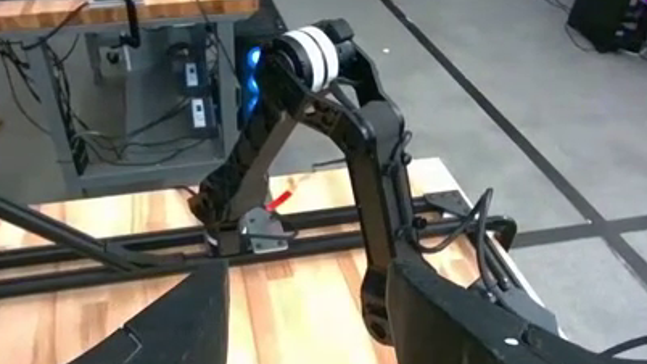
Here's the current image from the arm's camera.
the spot at pixel (x=438, y=28) camera distance: 3.57 metres
the spot at pixel (x=520, y=65) depth estimate: 3.21 metres
proximity winner the spot at pixel (x=556, y=216) vs the spot at pixel (x=152, y=62): the spot at pixel (x=556, y=216)
depth to the spot at pixel (x=404, y=337): 0.10 metres
sensor-to-spot at pixel (x=121, y=134) distance: 2.20 metres
depth reading for the spot at pixel (x=596, y=21): 3.45 metres
